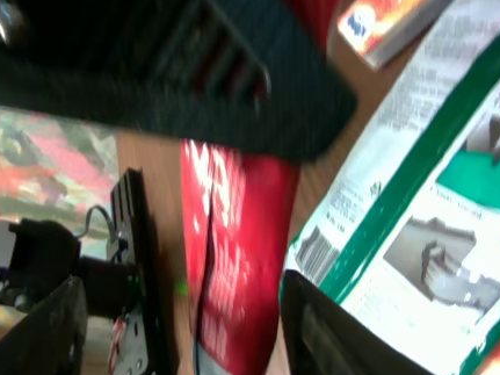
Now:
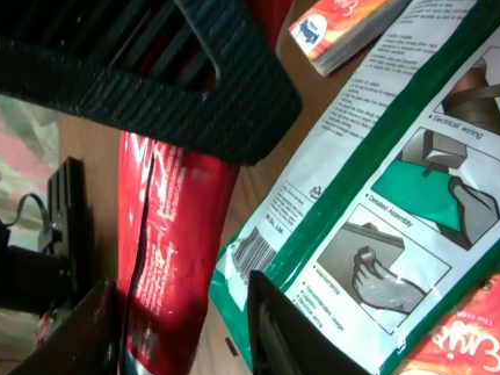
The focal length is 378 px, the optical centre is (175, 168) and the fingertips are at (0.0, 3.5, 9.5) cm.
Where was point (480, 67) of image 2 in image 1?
out of view
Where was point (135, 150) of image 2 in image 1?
[195, 159]
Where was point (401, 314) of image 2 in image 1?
[479, 310]
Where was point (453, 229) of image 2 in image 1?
out of view
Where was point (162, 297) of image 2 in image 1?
[234, 298]
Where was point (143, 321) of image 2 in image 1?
[216, 322]
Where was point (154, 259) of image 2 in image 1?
[223, 261]
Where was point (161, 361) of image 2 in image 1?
[235, 360]
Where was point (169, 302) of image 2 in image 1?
[240, 302]
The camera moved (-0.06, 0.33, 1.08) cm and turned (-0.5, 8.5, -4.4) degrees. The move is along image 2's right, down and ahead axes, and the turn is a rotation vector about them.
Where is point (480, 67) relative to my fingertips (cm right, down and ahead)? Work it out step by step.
Same point in image 1: out of view, so can't triangulate
Depth ≈ 17.3 cm
Right of the camera ≈ 14.2 cm
Down from the camera ≈ -4.7 cm
From the fingertips = (right, down, depth) − fingertips = (14.2, -4.7, 17.3) − (0.0, 3.5, 9.5) = (14.2, -8.2, 7.8) cm
Would the fingertips close on that exact spot? no
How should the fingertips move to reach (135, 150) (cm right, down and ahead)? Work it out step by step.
Same point in image 1: (195, 159)
Lens distortion: small
Without the rotation = (195, 159) rotated by (0.5, -8.5, 4.4) degrees = (140, 155)
Parallax in x = 140 − 135 = 5 px, too small to triangulate
Depth ≈ 7.6 cm
Right of the camera = (x − centre x) × depth ÷ focal length = (135 − 175) × 7.6 ÷ 378 = -0.8 cm
Down from the camera = (y − centre y) × depth ÷ focal length = (150 − 168) × 7.6 ÷ 378 = -0.4 cm
From the fingertips = (right, down, depth) − fingertips = (-0.8, -0.4, 7.6) − (0.0, 3.5, 9.5) = (-0.8, -3.9, -1.9) cm
Would the fingertips close on that exact spot? no
